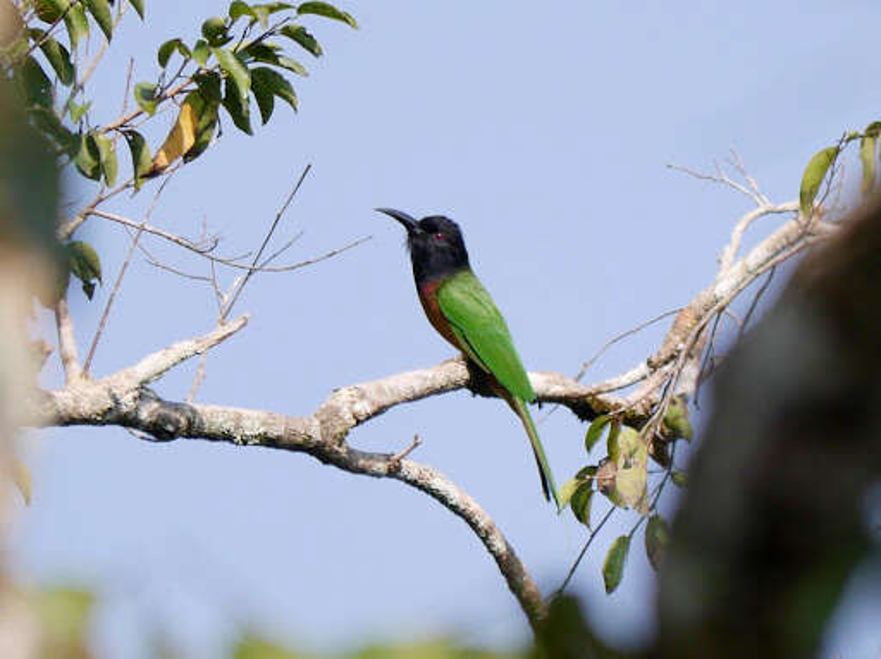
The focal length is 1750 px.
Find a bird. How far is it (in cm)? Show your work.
Position in the image: (468, 319)
Edge pixels: (393, 209), (558, 508)
Size in pixels = √((558 − 393)² + (508 − 209)²) = 342 px
True size ≈ 31.2 cm
Distance from the camera = focal length × true size ÷ size in pixels = 1750 × 31.2 ÷ 342 = 159.6 cm
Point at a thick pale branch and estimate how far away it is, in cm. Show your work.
Position in the image: (296, 432)
Edge pixels: (43, 396), (534, 582)
Size in pixels = √((534 − 43)² + (582 − 396)²) = 525 px
True size ≈ 33.5 cm
Distance from the camera = focal length × true size ÷ size in pixels = 1750 × 33.5 ÷ 525 = 111.7 cm
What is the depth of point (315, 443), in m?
1.125
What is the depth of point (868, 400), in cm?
63.7
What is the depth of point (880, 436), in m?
0.637
